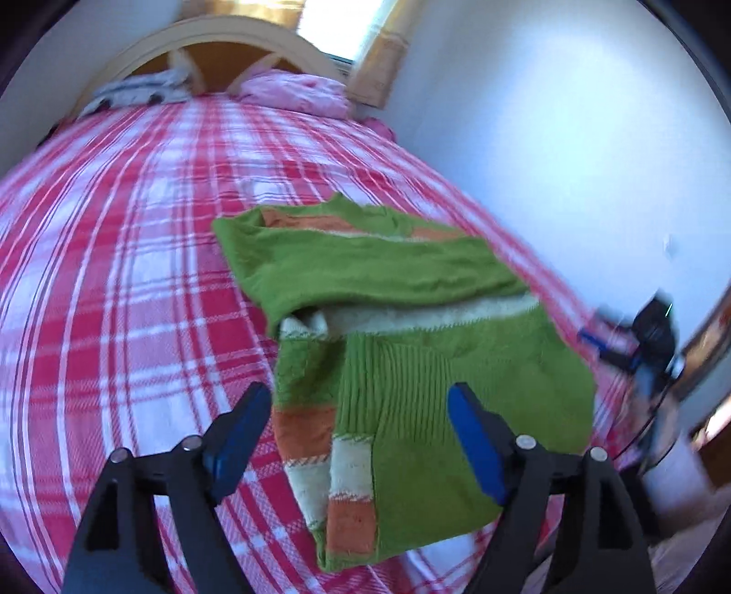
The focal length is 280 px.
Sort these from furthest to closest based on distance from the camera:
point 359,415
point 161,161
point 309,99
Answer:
point 309,99 > point 161,161 > point 359,415

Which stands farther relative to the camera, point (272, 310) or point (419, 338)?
point (419, 338)

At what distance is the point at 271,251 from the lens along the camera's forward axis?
0.26 metres

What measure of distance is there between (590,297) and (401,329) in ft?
5.15

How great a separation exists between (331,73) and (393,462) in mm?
1962

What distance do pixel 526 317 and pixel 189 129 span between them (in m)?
0.85

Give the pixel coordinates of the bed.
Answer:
[128, 283]

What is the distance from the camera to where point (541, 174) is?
126.0 cm

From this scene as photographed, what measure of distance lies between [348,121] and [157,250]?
1385 millimetres

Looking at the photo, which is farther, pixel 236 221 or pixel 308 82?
pixel 308 82

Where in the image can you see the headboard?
(214, 50)

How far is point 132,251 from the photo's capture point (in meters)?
0.21

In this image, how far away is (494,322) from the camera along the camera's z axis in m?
0.31

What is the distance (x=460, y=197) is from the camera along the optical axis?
744mm

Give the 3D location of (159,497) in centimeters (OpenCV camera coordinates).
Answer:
(-11.0, 10.4, 9.8)

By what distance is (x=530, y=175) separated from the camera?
4.359ft

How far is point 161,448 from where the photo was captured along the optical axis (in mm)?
119

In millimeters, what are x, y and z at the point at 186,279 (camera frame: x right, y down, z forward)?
(-153, -28, 215)

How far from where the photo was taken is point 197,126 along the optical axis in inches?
21.57

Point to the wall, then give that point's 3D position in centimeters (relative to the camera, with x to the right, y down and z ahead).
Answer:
(548, 136), at (116.4, -105.6, 113.4)
